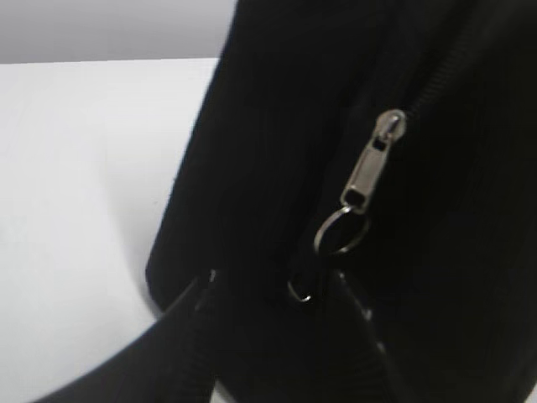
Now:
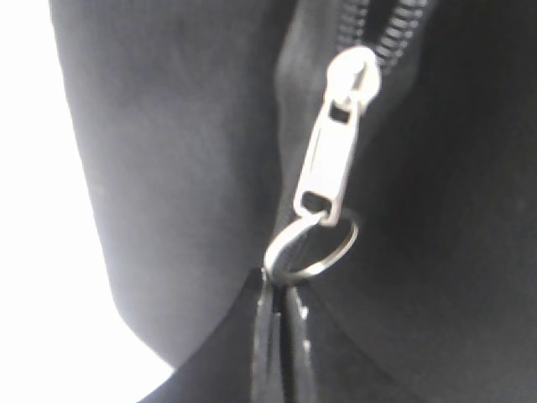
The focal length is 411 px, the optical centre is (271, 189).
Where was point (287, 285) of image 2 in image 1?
on the gripper
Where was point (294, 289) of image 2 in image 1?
on the gripper
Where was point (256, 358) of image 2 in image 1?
on the gripper
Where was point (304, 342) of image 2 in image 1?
on the gripper
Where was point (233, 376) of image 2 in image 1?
on the gripper
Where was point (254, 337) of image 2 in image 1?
on the gripper
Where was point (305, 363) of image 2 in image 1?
on the gripper
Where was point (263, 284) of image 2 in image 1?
on the gripper
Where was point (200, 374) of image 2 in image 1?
on the gripper
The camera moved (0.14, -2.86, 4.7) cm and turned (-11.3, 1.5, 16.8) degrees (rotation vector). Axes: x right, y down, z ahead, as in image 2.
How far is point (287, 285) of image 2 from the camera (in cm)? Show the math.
Same point in image 1: it moves with the camera, so can't triangulate
Depth by eye ≈ 10.4 cm
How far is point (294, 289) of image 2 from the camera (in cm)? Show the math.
Same point in image 1: it moves with the camera, so can't triangulate
Depth by eye ≈ 10.2 cm
